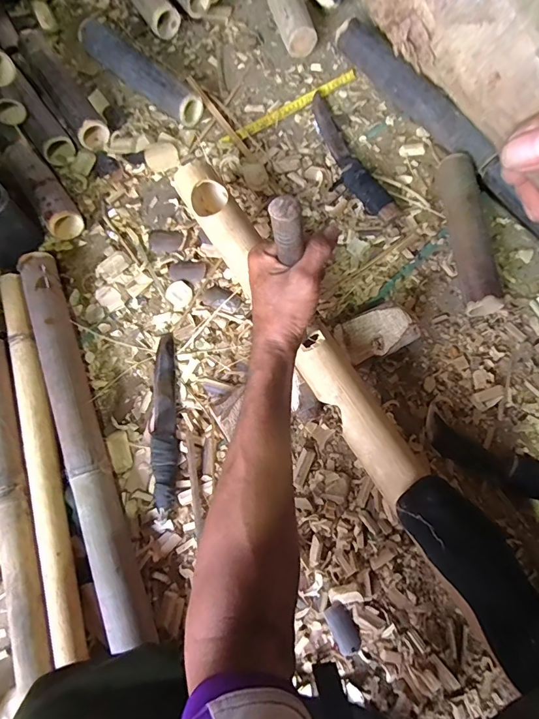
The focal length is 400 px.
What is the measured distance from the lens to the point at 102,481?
545 millimetres

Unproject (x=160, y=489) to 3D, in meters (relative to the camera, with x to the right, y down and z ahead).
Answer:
(-0.153, 0.183, 0.565)

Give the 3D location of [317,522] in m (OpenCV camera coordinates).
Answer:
(0.068, 0.232, 0.569)

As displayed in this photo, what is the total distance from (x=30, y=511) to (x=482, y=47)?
0.66 meters

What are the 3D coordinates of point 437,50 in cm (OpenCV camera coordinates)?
(7.7, -14.2, 18.4)

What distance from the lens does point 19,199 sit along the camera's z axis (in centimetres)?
67.8

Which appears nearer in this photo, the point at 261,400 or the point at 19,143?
the point at 261,400

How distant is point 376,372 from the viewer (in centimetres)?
62.5

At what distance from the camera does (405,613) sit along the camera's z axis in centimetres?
54.3

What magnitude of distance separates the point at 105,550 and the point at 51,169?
2.020 ft

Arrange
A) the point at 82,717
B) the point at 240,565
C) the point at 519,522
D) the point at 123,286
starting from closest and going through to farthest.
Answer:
the point at 240,565, the point at 82,717, the point at 519,522, the point at 123,286

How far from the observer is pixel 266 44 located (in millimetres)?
781

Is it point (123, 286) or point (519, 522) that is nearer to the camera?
point (519, 522)

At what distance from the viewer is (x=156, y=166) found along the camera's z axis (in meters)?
0.71

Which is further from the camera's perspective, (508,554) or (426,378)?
(426,378)

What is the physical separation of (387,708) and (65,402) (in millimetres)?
587

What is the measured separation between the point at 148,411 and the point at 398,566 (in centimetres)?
42.3

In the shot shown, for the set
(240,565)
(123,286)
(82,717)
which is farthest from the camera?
(123,286)

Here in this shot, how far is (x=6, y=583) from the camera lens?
0.52 metres

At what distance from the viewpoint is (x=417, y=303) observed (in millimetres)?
654

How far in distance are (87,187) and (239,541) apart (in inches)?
26.28

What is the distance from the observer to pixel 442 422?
1.977 feet

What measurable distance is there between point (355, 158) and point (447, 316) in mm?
317
